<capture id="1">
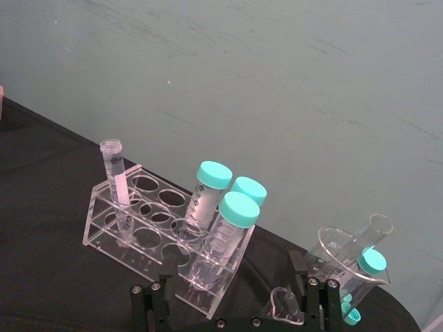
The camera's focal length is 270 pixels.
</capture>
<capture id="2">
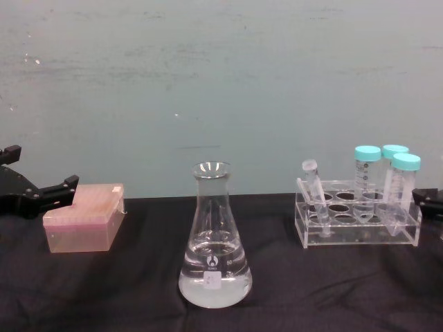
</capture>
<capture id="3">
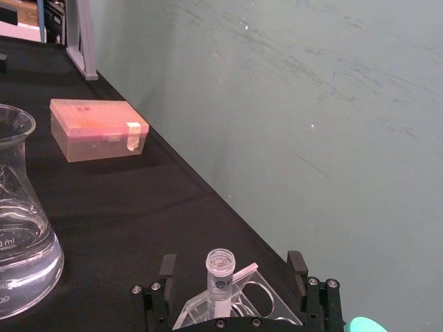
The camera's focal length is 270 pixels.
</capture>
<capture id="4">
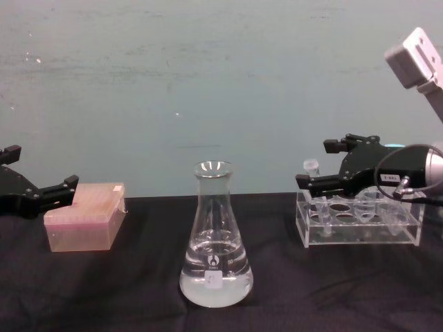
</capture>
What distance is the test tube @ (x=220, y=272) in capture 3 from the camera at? 16.3 centimeters
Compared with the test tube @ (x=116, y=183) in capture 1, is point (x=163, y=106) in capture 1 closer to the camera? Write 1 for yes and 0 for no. 0
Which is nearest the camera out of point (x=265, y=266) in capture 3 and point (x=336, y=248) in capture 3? point (x=265, y=266) in capture 3
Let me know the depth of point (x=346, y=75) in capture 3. 60.0 centimeters
